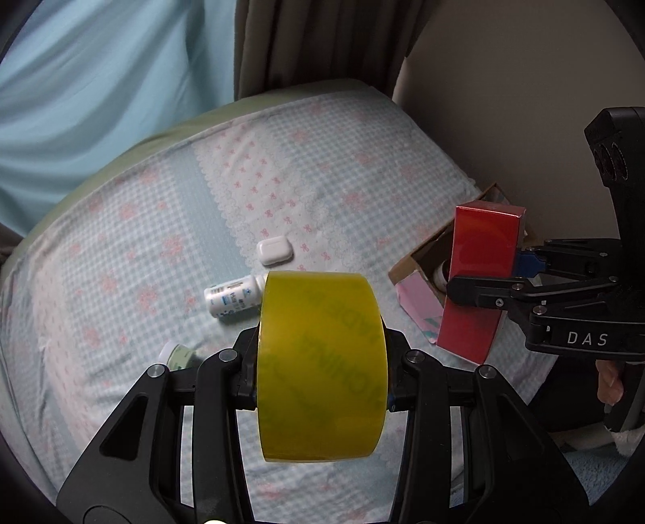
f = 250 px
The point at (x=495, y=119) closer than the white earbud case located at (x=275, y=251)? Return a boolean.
False
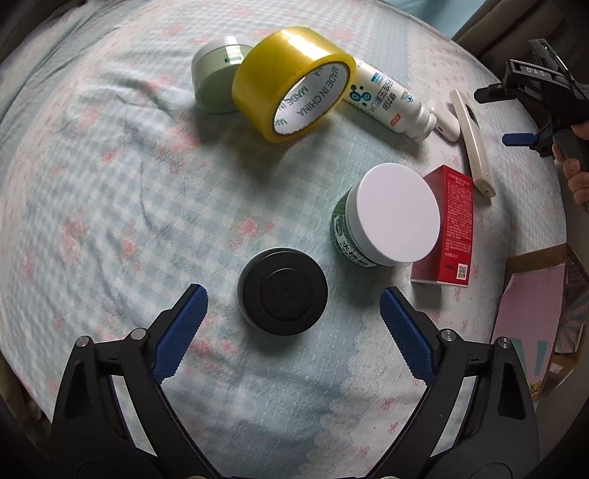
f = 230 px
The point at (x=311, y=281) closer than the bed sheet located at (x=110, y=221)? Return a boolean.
True
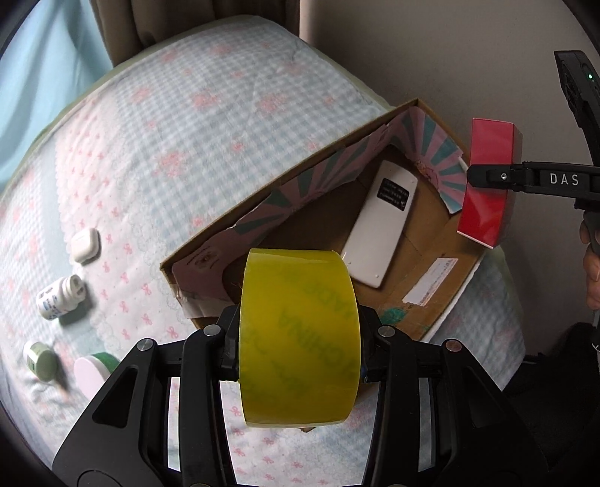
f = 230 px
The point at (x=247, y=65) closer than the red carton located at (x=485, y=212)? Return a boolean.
False
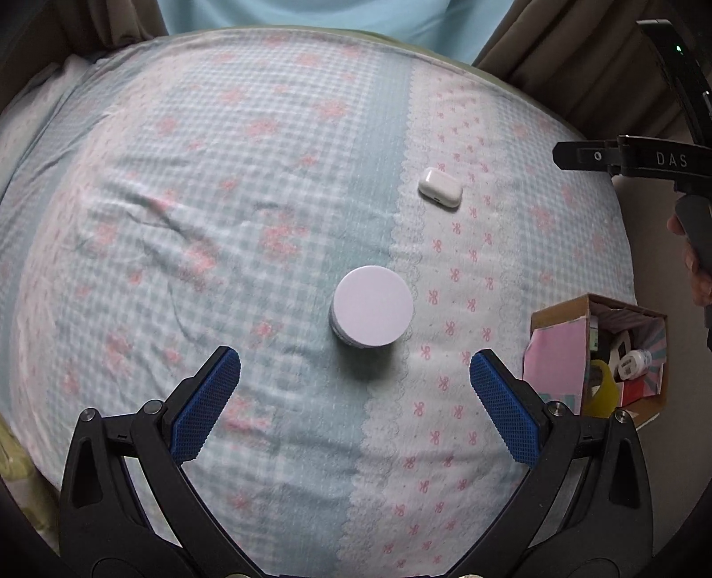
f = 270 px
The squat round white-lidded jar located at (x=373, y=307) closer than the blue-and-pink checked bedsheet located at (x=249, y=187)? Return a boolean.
True
